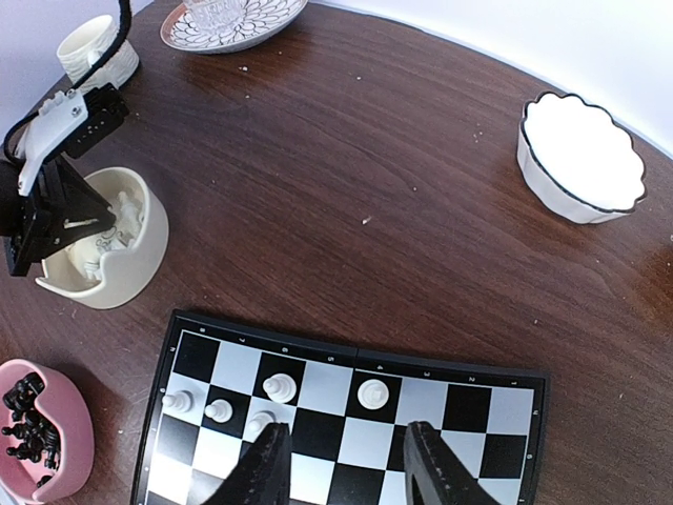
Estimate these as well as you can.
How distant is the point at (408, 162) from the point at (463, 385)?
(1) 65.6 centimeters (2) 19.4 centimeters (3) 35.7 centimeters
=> (2) 19.4 centimeters
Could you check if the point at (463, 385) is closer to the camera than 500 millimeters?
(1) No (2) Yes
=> (2) Yes
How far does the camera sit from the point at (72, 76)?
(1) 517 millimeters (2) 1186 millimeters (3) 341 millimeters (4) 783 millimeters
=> (3) 341 millimeters
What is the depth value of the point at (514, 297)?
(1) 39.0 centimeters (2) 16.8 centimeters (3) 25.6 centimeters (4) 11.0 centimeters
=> (3) 25.6 centimeters
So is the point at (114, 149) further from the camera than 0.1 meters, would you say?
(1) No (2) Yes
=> (2) Yes
